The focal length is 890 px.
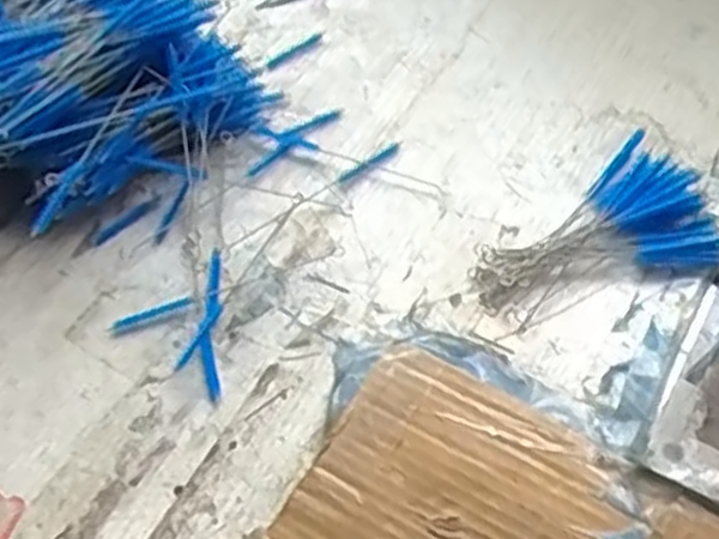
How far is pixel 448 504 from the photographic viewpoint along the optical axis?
1.348ft

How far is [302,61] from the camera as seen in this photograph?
0.589m

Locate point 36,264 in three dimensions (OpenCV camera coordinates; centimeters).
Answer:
(-18.1, -0.4, 51.9)

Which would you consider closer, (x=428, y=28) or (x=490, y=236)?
(x=490, y=236)

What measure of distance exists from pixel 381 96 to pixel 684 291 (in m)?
0.226

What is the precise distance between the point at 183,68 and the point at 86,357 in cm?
17.1

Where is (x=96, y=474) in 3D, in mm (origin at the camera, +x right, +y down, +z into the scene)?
(-125, 98, 445)

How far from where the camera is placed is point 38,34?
0.499m

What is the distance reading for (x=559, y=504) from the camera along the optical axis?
40.3 centimetres

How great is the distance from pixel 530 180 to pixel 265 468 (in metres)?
0.219

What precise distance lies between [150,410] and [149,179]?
0.140m

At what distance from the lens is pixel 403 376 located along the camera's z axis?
44.5 centimetres

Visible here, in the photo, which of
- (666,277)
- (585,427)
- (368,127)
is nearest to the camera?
(585,427)

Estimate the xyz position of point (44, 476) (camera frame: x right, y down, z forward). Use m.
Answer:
(-0.150, 0.099, 0.449)

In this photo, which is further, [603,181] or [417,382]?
[603,181]

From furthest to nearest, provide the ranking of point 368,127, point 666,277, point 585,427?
point 368,127 → point 666,277 → point 585,427

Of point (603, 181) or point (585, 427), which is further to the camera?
point (603, 181)

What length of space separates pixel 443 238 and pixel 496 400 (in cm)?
10.4

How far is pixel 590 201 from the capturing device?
0.495m

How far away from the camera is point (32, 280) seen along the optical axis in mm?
512

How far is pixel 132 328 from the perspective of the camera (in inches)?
19.26

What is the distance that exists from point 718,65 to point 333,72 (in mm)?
249

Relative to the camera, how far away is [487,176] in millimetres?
517
